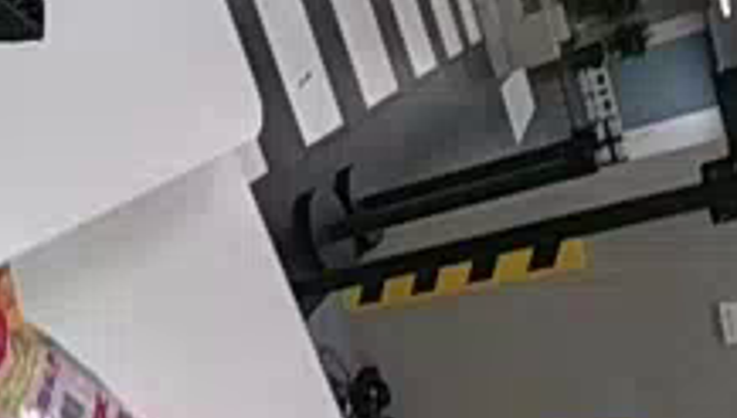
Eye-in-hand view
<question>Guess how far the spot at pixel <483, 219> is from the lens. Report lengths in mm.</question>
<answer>2628 mm.</answer>
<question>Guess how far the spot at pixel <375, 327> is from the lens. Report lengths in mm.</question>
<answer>2546 mm.</answer>
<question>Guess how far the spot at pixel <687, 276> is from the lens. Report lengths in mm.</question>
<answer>2199 mm.</answer>
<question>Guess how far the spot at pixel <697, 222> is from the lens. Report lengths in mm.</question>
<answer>2193 mm.</answer>
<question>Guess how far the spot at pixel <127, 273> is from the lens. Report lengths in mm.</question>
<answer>482 mm.</answer>
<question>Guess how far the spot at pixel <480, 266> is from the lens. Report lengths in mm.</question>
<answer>2307 mm.</answer>
